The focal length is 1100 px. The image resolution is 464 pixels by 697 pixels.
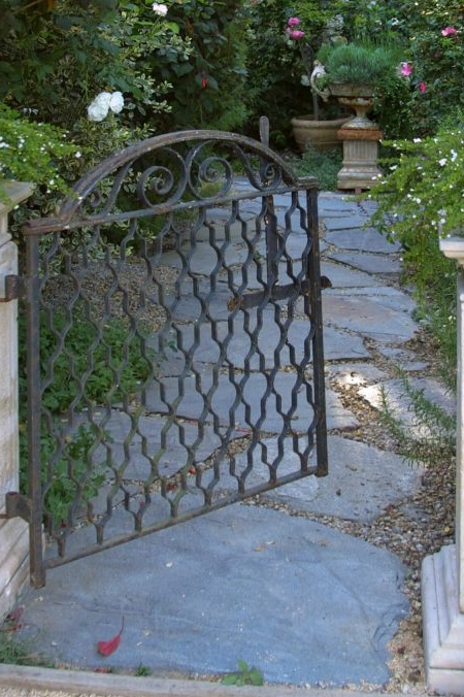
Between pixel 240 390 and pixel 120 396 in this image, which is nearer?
pixel 240 390

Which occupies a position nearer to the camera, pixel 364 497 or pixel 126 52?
pixel 364 497

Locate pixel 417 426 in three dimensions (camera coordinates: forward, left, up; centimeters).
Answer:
(352, -59, -25)

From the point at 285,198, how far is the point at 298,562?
544 centimetres

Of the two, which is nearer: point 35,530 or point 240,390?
point 35,530

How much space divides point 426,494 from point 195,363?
61.5 inches

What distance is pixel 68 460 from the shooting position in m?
2.77

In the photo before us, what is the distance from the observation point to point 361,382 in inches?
174

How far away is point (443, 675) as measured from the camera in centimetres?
238

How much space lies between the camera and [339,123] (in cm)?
990

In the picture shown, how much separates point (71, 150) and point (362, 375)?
226 cm

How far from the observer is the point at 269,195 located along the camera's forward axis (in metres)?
3.08

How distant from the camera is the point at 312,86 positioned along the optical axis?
9648 mm

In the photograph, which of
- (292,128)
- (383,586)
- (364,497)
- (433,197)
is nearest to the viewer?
(433,197)

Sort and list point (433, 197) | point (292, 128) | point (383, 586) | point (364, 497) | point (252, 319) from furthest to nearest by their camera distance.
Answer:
point (292, 128)
point (252, 319)
point (364, 497)
point (383, 586)
point (433, 197)

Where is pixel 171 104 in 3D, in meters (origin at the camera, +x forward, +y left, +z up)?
(6.09, 0.34, 1.36)

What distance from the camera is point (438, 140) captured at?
2417mm

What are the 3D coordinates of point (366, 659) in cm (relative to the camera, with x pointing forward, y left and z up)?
(253, -31, -71)

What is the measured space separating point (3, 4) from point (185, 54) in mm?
2583

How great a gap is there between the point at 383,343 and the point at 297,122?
225 inches

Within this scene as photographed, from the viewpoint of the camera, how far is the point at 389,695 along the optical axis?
2384 millimetres

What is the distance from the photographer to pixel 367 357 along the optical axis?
4.74 m

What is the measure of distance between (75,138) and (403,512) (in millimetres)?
1914
